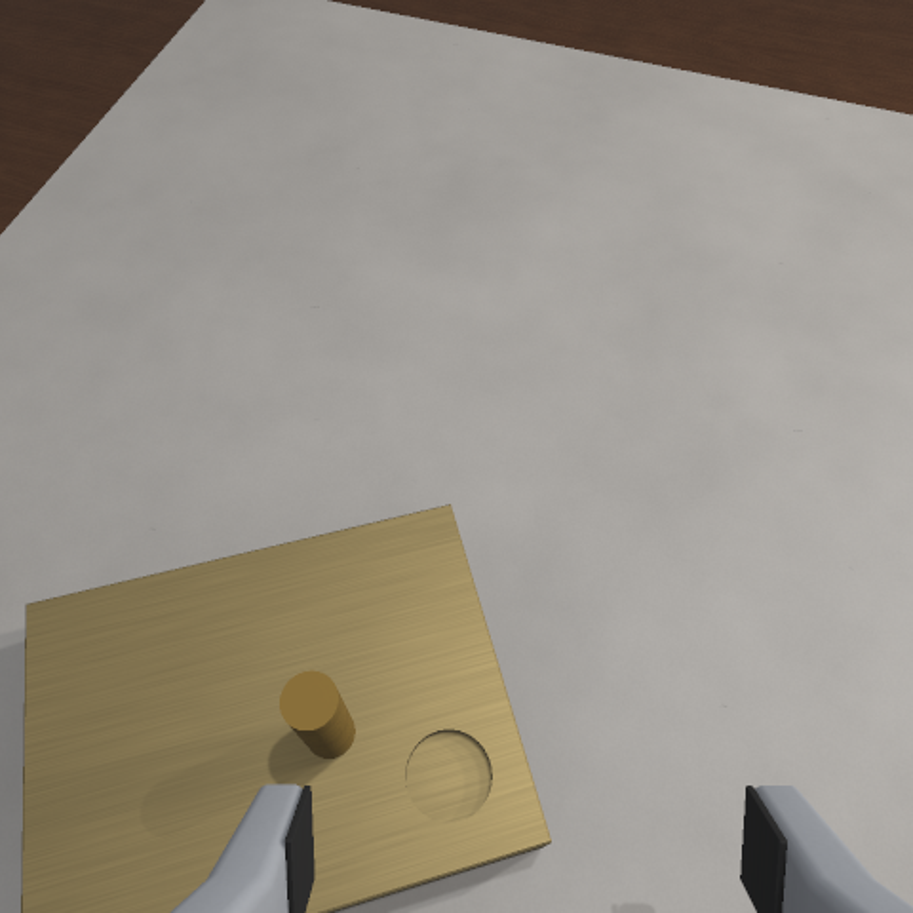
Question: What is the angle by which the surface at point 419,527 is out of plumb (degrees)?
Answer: 90 degrees

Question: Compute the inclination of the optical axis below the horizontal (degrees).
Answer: 60 degrees

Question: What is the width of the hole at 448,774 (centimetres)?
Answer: 2.1 centimeters

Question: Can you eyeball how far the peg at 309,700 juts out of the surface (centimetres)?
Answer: 3.5 centimeters

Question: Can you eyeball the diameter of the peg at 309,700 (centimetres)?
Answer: 1.2 centimeters

